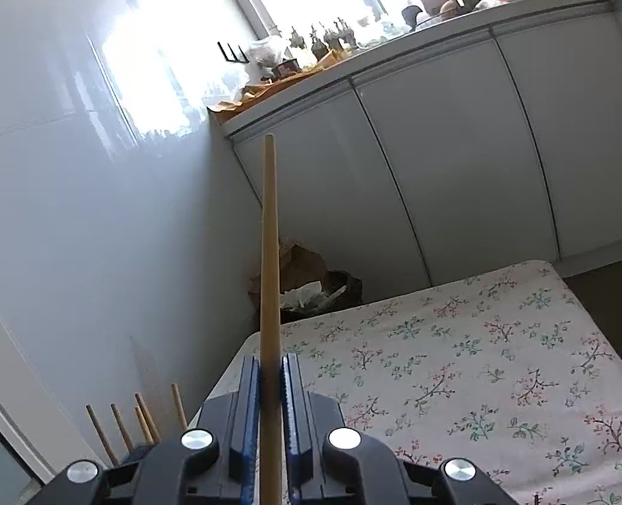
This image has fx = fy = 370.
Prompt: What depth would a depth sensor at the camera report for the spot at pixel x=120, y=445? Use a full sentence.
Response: The spot at pixel x=120, y=445 lies at roughly 48.4 centimeters from the camera.

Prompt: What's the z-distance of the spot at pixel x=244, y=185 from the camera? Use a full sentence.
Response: Along the camera's viewing axis, the spot at pixel x=244, y=185 is 105.9 centimeters out.

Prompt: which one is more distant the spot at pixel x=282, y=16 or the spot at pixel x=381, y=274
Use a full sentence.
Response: Looking at the spot at pixel x=282, y=16 and the spot at pixel x=381, y=274, the one further back is the spot at pixel x=282, y=16.

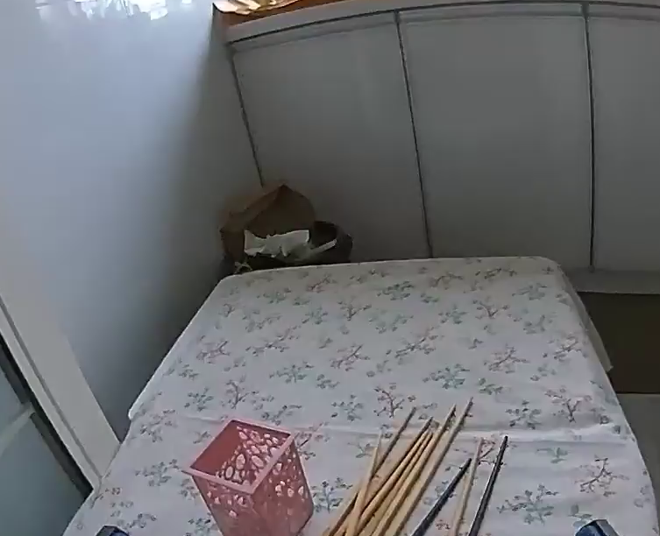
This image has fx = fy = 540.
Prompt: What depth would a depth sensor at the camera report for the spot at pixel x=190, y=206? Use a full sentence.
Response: The spot at pixel x=190, y=206 lies at roughly 107.1 centimeters from the camera.

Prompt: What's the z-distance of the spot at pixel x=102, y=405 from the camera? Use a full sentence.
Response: Along the camera's viewing axis, the spot at pixel x=102, y=405 is 77.9 centimeters out.

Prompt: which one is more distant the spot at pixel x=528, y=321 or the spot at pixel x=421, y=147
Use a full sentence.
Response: Looking at the spot at pixel x=528, y=321 and the spot at pixel x=421, y=147, the one further back is the spot at pixel x=421, y=147.

